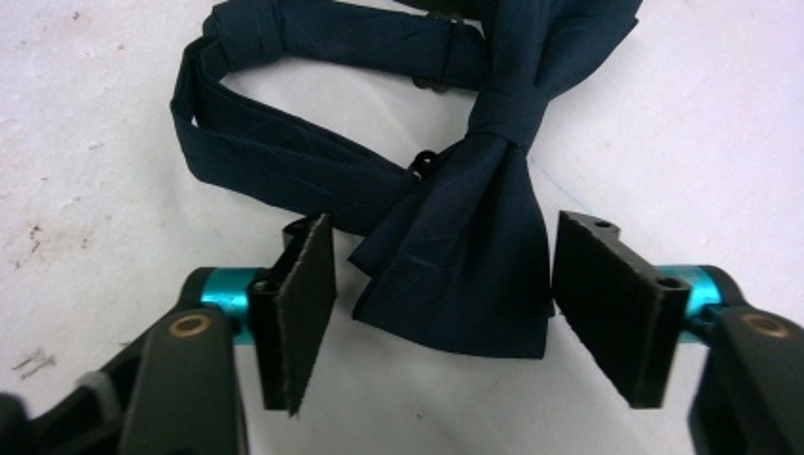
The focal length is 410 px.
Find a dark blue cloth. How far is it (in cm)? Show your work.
Position in the image: (454, 254)
Endpoints: (178, 75), (526, 171)
Size in pixels = √((526 - 178)² + (171 - 75)²) = 361 px
Real size ≈ 9.0 cm
Distance = focal length × real size / size in pixels = 410 × 9.0 / 361 = 10.2 cm
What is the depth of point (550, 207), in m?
0.12
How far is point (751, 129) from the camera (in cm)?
12.7
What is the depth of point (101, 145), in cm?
11.9
